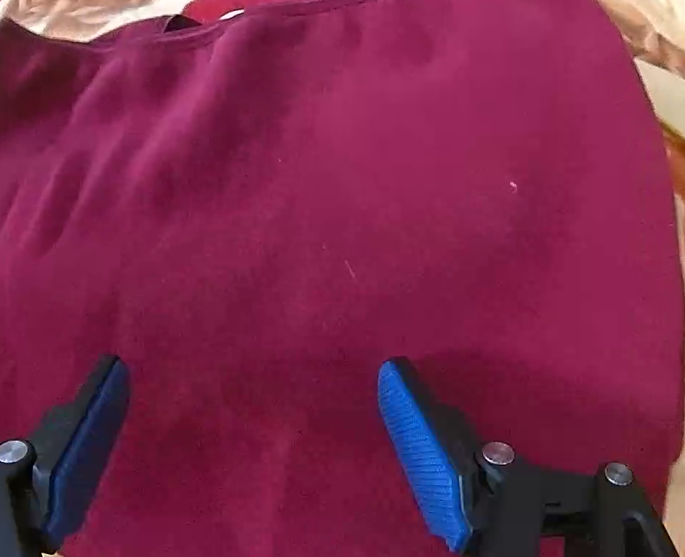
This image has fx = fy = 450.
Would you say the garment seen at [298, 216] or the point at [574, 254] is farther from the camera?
The garment seen at [298, 216]
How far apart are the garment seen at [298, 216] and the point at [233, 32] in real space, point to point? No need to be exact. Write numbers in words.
Ten centimetres
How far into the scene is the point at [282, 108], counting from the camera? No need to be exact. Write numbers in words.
Eighteen centimetres
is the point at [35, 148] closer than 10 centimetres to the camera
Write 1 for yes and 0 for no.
0
